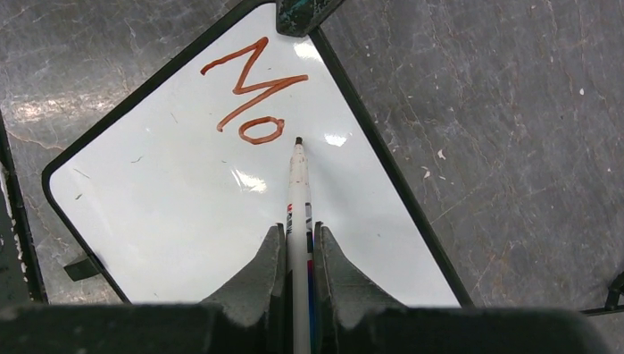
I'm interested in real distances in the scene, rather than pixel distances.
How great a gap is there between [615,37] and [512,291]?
32.1cm

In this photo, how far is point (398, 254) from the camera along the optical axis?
192 millimetres

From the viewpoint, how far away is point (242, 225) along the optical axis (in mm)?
215

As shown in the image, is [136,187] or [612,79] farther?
[612,79]

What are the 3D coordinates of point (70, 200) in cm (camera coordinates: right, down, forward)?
(-15.8, 1.5, 24.8)

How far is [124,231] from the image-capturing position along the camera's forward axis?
0.797 feet

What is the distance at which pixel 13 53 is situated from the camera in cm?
27.0

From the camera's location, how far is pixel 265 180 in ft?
0.660

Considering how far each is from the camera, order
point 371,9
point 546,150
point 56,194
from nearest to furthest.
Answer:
point 56,194 → point 371,9 → point 546,150

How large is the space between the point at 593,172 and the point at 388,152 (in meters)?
0.388

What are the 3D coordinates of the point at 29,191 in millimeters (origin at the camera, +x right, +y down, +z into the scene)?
(-202, 11, 270)

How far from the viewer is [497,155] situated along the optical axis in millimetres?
400

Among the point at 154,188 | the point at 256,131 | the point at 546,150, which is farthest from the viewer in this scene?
the point at 546,150

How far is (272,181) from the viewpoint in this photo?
7.89 inches

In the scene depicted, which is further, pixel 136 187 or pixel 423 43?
pixel 423 43

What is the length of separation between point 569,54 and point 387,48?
228mm

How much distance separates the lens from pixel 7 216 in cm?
26.6

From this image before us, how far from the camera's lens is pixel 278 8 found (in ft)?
0.542

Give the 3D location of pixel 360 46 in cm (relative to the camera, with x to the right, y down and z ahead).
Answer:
(4.3, -11.8, 35.3)

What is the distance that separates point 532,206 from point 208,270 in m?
0.351

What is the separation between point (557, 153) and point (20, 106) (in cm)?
50.1

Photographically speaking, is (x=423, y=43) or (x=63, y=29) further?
(x=423, y=43)

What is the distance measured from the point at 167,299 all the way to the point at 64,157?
0.110 metres
